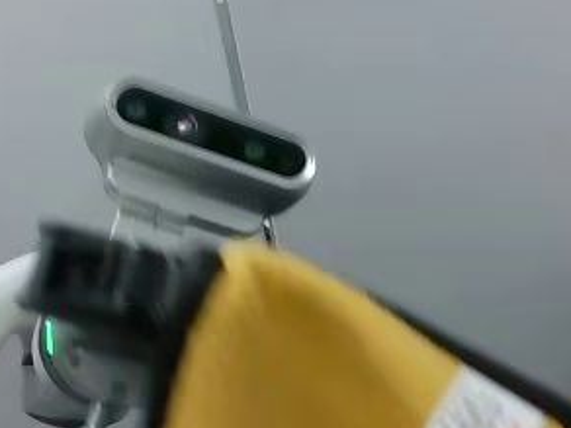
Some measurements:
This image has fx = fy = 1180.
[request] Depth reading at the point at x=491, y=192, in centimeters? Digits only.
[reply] 77.4
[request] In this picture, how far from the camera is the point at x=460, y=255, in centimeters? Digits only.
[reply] 77.6
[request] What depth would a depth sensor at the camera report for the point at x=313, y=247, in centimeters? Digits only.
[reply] 76.5
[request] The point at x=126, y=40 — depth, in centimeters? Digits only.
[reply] 73.7
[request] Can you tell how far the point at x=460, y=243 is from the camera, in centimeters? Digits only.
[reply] 77.5
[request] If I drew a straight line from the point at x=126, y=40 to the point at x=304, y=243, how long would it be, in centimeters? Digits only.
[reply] 17.0
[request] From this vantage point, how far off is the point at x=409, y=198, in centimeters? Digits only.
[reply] 76.8
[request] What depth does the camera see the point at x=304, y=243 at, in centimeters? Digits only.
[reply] 76.4
